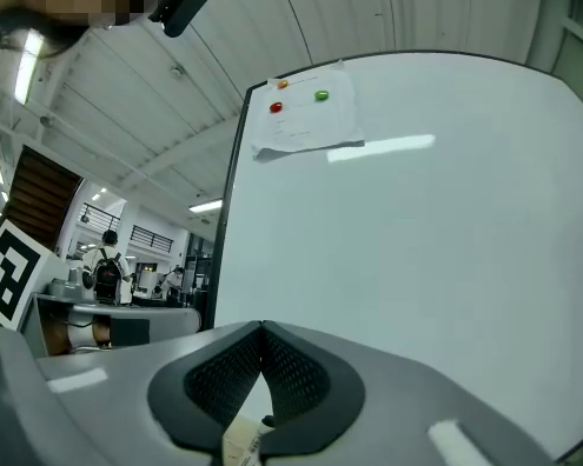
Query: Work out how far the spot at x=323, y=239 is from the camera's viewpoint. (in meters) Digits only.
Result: 0.22
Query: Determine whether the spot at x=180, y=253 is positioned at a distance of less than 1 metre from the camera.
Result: no
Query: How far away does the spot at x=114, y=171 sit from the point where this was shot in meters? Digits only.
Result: 1.90
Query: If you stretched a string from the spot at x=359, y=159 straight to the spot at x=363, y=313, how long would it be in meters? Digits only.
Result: 0.20
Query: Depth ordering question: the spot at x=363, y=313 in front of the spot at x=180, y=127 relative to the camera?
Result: yes
